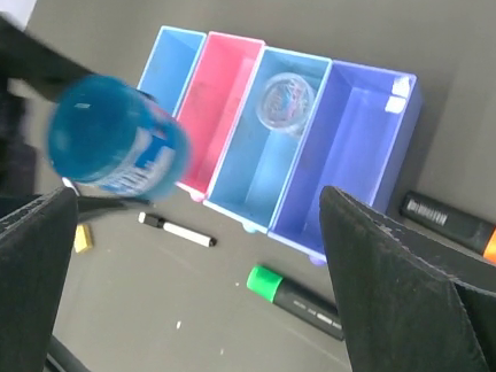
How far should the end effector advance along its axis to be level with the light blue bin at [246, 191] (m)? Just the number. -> 0.190
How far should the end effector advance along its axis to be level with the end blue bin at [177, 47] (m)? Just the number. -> 0.359
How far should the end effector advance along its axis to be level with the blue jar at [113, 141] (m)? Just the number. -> 0.074
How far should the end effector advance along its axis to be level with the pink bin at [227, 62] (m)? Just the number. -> 0.319
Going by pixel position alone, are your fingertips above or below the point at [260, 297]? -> above
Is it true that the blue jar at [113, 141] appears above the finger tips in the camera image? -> yes
